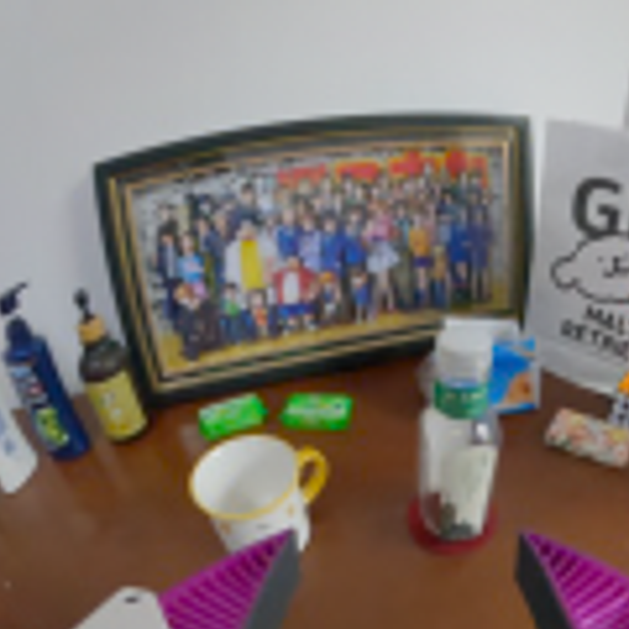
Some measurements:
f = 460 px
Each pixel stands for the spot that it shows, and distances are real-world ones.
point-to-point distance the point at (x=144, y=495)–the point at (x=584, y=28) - 97.1 centimetres
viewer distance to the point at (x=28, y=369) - 47.6 centimetres
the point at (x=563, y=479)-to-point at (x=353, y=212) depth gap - 19.6 centimetres
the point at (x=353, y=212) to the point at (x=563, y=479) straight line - 42.3 centimetres
